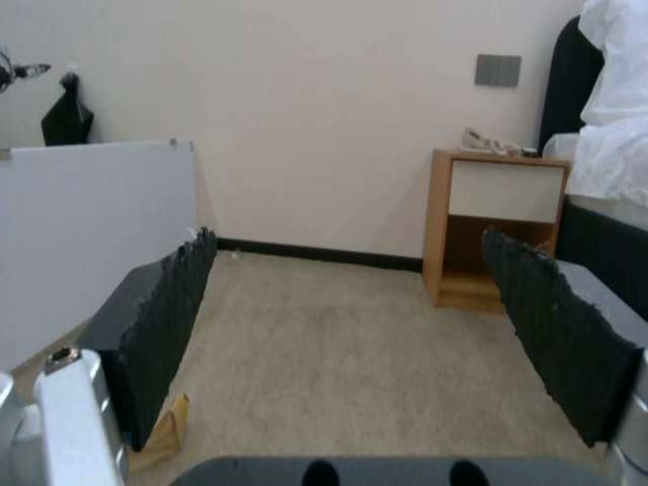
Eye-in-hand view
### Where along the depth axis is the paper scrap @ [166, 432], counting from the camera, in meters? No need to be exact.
About 0.64 meters.

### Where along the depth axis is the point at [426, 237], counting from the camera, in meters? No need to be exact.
About 1.46 meters.

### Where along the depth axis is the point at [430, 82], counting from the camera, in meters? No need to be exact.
About 1.39 meters.

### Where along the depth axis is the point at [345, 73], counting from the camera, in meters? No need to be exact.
About 1.43 meters.

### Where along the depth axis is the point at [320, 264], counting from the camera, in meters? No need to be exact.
About 1.57 meters.

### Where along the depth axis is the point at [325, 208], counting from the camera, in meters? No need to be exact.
About 1.57 meters.

